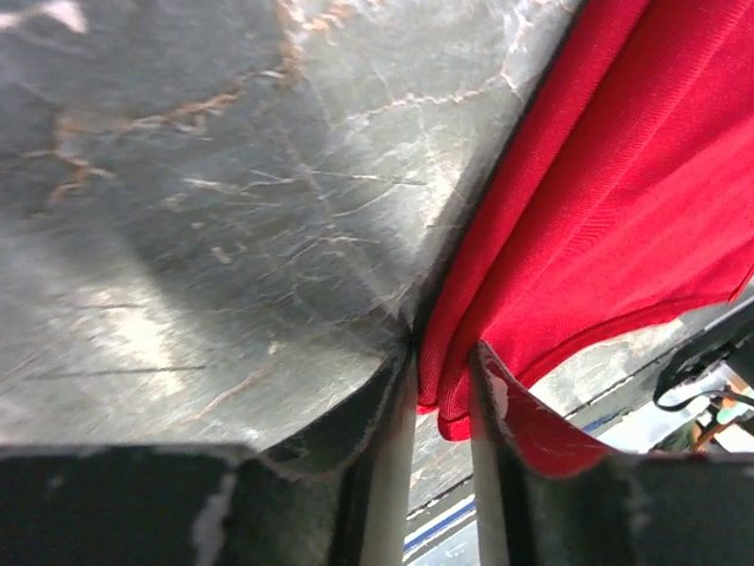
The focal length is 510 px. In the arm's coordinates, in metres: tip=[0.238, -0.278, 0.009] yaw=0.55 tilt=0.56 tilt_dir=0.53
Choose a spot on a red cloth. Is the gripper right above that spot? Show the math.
Red cloth: at (713, 103)
Where the gripper would land: (438, 348)
Gap right in the image ≈ 0.089 m
Gap up in the image ≈ 0.051 m
Image right, in the arm's axes = (cos(yaw), sin(yaw)) = (cos(0.55), sin(0.55)) = (0.853, 0.523)
Image up, in the arm's axes = (-sin(yaw), cos(yaw)) = (-0.523, 0.853)
Move = gap right · image right + gap up · image up = 0.089 · (0.853, 0.523) + 0.051 · (-0.523, 0.853) = (0.049, 0.090) m
Goal = tip + move = (0.238, -0.278) + (0.049, 0.090) = (0.287, -0.188) m
Distance to move = √(0.049² + 0.090²) = 0.102 m
Lined up (within 0.02 m)? 0.102 ≥ 0.02, so no
